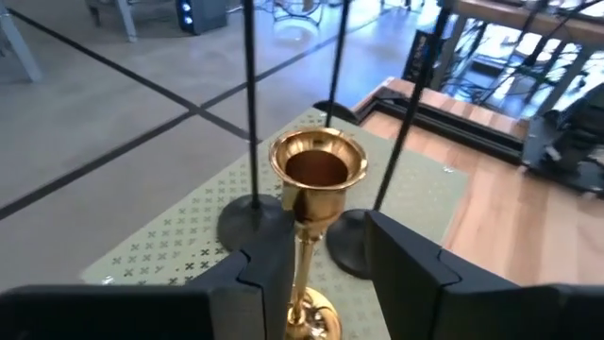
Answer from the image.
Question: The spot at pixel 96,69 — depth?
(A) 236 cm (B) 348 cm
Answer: (A)

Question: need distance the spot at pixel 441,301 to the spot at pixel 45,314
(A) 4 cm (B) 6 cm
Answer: (B)

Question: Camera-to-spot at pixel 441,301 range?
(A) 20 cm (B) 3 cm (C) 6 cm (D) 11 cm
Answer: (C)

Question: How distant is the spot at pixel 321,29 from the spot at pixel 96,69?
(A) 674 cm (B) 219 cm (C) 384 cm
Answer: (B)

